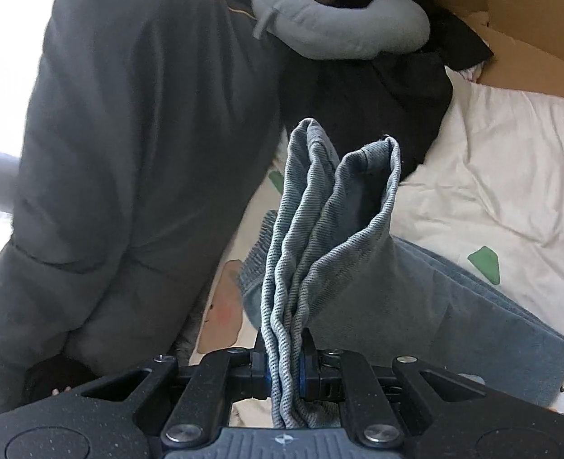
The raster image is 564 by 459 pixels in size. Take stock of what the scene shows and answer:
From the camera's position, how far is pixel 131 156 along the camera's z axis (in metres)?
0.47

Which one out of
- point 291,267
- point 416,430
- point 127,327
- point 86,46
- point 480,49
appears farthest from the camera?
point 127,327

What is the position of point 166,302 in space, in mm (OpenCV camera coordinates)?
(-218, 135, 596)

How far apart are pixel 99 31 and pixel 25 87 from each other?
166 millimetres

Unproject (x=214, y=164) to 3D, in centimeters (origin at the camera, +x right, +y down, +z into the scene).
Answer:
(-11.1, -10.7, 54.1)

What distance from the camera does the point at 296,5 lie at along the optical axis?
1.359 ft

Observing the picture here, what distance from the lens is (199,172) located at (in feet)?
1.75

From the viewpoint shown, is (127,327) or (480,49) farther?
(127,327)

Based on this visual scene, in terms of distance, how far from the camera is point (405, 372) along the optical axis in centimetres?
7.6

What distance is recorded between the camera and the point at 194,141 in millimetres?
505

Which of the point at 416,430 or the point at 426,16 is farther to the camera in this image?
the point at 426,16

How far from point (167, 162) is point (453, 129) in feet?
1.44

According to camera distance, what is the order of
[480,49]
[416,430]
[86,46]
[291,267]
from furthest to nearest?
[480,49] > [86,46] > [291,267] > [416,430]

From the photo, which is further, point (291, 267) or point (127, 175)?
point (127, 175)

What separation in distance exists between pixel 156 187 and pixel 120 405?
0.49 metres

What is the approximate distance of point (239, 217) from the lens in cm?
62.7

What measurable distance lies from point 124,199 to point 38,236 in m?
0.16

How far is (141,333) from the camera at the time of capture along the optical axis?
0.58 meters

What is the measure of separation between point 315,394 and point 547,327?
40.8 cm

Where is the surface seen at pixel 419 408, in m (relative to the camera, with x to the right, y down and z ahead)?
(0.031, 0.039, 0.062)

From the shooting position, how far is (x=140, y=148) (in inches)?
18.40

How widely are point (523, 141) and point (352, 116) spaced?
268mm

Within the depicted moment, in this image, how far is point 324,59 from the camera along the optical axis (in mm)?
475
